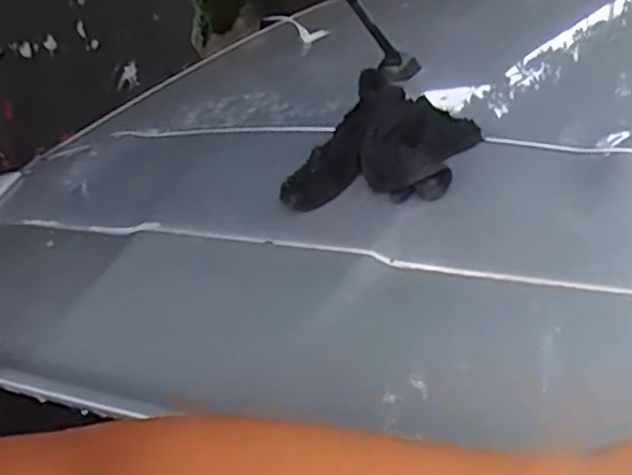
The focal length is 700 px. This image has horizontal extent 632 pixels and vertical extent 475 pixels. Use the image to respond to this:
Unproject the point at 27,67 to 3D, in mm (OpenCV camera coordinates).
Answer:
(-707, -425, 1874)

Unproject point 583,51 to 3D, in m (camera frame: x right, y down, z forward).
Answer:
(0.765, -0.537, 1.927)

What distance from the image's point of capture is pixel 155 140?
886mm

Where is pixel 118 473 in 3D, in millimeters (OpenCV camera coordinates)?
(-88, 107, 342)

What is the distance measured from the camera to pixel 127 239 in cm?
71.4

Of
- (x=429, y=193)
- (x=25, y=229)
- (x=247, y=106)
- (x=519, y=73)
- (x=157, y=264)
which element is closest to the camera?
(x=429, y=193)

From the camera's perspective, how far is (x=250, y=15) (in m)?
2.722

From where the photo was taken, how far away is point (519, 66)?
1910 mm

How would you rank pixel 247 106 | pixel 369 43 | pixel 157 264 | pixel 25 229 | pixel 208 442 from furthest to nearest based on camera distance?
pixel 369 43
pixel 247 106
pixel 25 229
pixel 157 264
pixel 208 442

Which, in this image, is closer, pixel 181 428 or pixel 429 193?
pixel 181 428

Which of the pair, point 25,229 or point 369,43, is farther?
point 369,43

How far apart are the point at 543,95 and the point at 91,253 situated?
1.527 m

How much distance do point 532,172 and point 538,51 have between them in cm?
143.6

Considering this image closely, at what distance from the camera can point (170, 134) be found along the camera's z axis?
880 mm

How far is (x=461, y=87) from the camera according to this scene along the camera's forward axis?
1.805 metres

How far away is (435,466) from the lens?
1.048 ft

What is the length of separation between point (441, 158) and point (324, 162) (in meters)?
0.109

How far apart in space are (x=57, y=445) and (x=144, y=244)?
1.127 feet

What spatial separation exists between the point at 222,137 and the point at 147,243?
0.204 m

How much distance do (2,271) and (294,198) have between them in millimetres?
348

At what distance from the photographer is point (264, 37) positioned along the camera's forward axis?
4.464 ft

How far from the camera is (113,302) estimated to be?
2.253ft

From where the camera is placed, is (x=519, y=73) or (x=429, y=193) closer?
(x=429, y=193)
